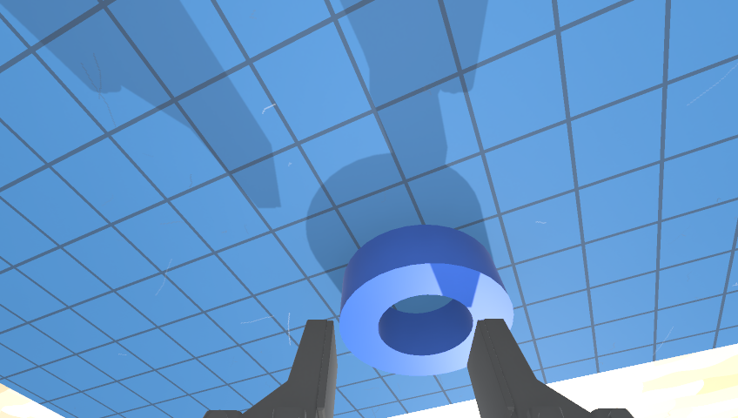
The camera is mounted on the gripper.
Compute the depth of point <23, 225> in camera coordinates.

11.5 centimetres.

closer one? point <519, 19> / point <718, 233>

Point <519, 19>.

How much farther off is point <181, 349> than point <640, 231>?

3.8 centimetres.

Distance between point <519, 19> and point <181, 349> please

17.8 centimetres.

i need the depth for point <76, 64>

8.7 centimetres.

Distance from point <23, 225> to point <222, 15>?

10.3 centimetres.

